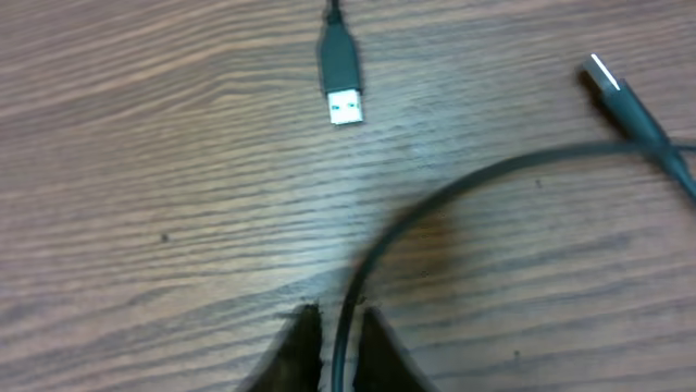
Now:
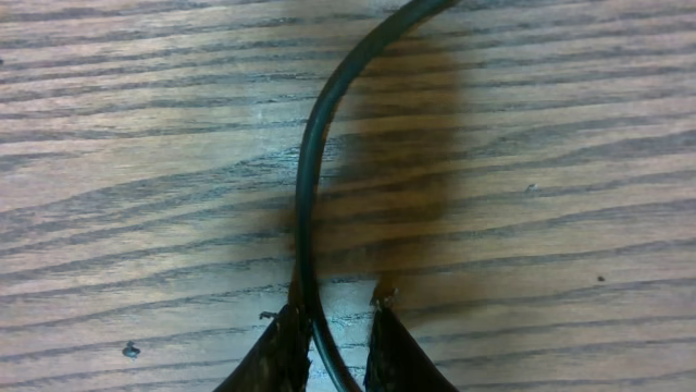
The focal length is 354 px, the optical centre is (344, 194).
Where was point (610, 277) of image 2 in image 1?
[523, 351]
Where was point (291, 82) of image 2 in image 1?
[312, 240]
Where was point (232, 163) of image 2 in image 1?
[280, 287]
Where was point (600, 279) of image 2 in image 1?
[516, 353]
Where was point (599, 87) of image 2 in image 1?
[480, 231]
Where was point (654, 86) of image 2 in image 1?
[511, 229]
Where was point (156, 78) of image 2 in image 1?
[242, 242]
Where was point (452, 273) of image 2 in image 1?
[418, 353]
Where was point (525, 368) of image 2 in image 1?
out of view
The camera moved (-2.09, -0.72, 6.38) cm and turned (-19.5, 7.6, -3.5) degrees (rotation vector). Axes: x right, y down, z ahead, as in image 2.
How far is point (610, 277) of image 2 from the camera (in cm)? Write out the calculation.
Match in image 1: (523, 351)
Lens distortion: small
With the camera's turn undone = (523, 351) rotated by (19.5, -7.6, 3.5) degrees = (450, 225)
Disparity in x = 450 - 610 = -160 px
Pixels from centre = 450 - 344 = 106 px
Depth = (focal length * move right - pixels from centre * move ahead) / disparity = (354 * (-2.09) - 106 * 6.38) / (-160) = (-739.86 - 676.28) / (-160) = -1416.14 / (-160) = 8.9 cm
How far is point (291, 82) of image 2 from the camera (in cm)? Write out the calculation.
Match in image 1: (312, 240)
Lens distortion: small
With the camera's turn undone = (312, 240) rotated by (19.5, -7.6, 3.5) degrees = (263, 114)
Disparity in y = 114 - 82 = 32 px
Pixels from centre = 114 - 194 = -80 px
Depth = (focal length * move down - pixels from centre * move ahead) / disparity = (354 * (-0.72) - (-80) * 6.38) / 32 = (-254.88 - (-510.4)) / 32 = 255.52 / 32 = 8.0 cm
